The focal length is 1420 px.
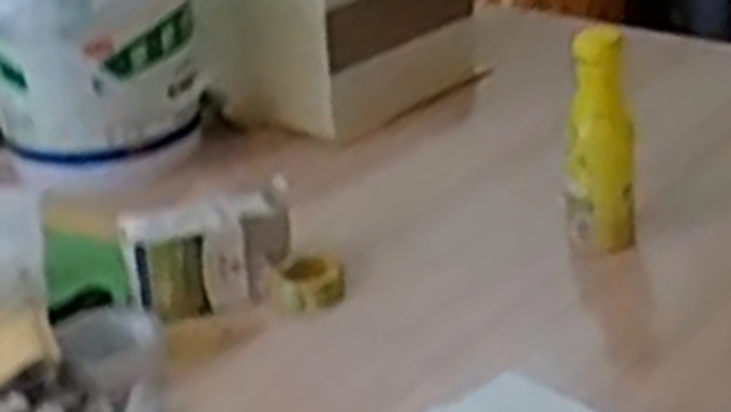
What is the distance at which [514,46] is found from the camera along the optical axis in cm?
170.0

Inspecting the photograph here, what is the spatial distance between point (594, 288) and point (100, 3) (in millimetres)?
552

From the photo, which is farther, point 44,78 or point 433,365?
point 44,78

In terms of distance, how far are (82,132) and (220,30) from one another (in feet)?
0.62

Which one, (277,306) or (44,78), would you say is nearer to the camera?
(277,306)

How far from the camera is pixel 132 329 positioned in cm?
119.8

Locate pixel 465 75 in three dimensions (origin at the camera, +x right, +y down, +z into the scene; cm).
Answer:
(12.0, -15.6, 171.6)

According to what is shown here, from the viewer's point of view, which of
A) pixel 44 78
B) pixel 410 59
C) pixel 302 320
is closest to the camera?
pixel 302 320

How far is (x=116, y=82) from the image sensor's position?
1436mm

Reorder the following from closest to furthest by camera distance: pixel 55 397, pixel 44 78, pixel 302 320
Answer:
pixel 55 397
pixel 302 320
pixel 44 78

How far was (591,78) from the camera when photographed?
3.985ft

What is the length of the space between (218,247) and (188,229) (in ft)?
0.10

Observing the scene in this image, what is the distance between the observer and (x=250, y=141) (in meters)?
1.58

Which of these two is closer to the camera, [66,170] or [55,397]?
[55,397]

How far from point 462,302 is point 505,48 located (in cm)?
53.9

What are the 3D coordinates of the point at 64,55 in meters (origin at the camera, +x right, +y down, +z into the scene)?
(-0.289, -0.144, 1.407)

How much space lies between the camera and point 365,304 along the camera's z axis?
4.090ft

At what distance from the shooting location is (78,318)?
4.071 ft

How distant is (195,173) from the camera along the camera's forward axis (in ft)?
5.11

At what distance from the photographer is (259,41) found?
1532 mm

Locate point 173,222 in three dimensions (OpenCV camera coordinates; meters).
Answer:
(-0.164, 0.015, 1.234)

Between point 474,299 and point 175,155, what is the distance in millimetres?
452

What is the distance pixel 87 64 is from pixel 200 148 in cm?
20.9
